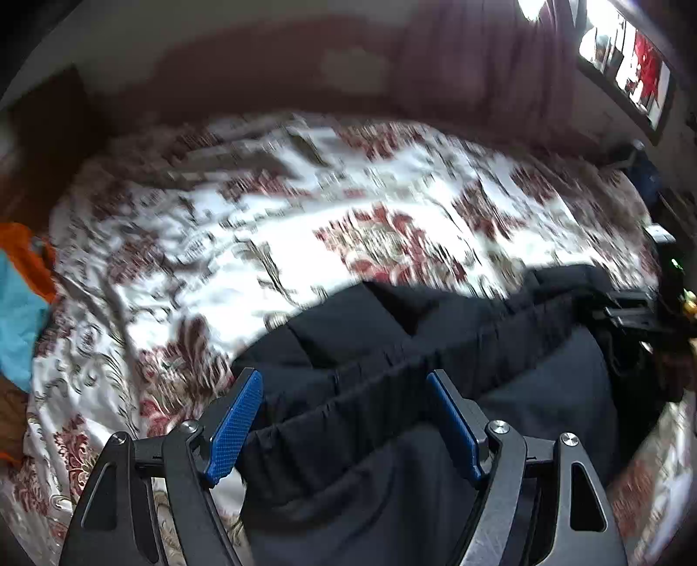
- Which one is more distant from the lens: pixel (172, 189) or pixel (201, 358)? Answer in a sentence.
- It would be pixel (172, 189).
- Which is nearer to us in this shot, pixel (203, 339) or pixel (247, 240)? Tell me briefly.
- Pixel (203, 339), I think.
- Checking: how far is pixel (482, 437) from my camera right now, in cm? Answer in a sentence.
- I'd say 6.6 centimetres.
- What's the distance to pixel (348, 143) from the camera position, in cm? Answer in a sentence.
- The camera is 49.4 centimetres from pixel (348, 143).
